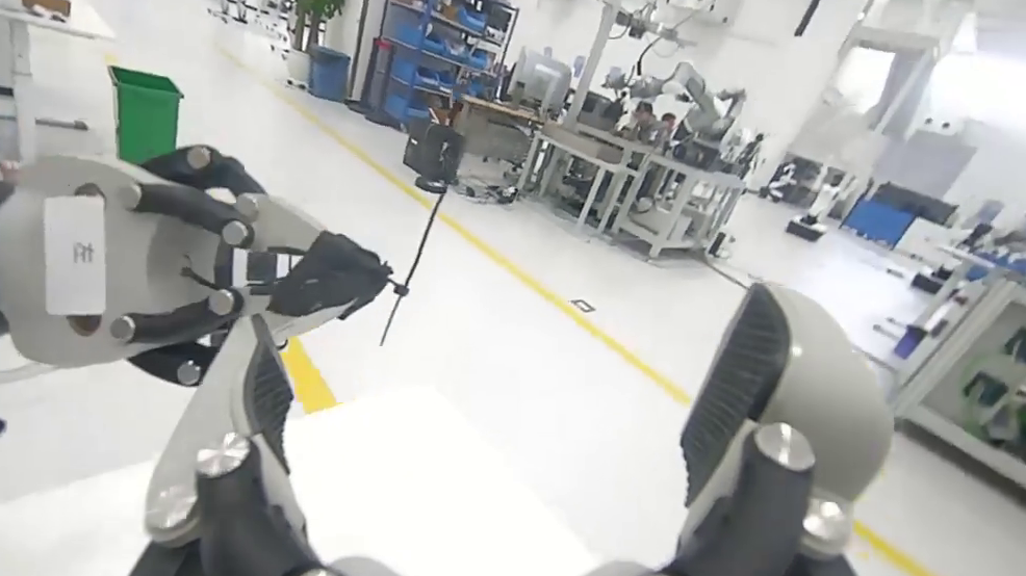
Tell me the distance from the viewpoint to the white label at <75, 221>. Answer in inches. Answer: about 6.1 inches
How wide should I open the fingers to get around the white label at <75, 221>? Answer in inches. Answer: about 0.7 inches
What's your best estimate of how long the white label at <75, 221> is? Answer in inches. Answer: about 1.5 inches
